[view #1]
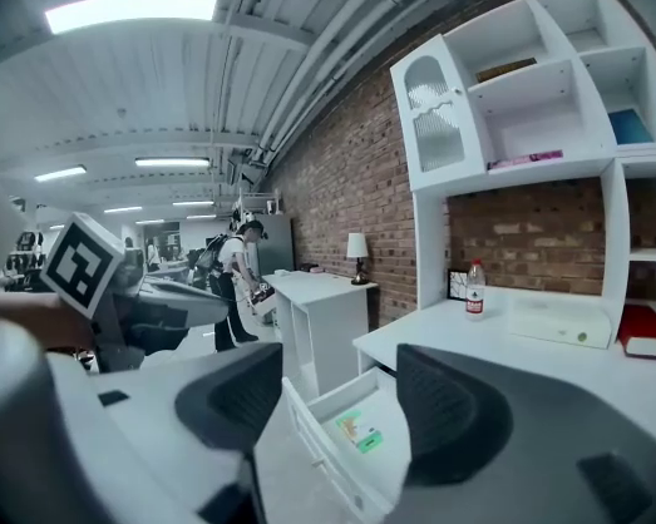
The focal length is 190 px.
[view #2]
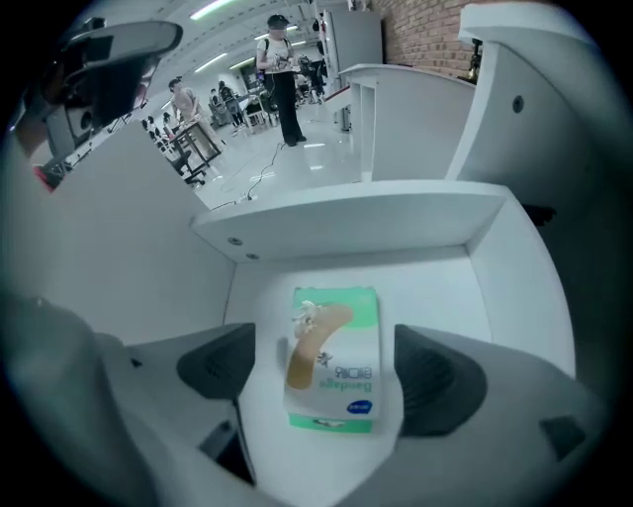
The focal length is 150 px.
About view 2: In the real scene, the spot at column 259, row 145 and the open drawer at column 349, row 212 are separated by two hundred seventy centimetres, point to point.
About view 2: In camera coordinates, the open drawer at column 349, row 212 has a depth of ten centimetres.
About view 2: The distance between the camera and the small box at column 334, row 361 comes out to ten centimetres.
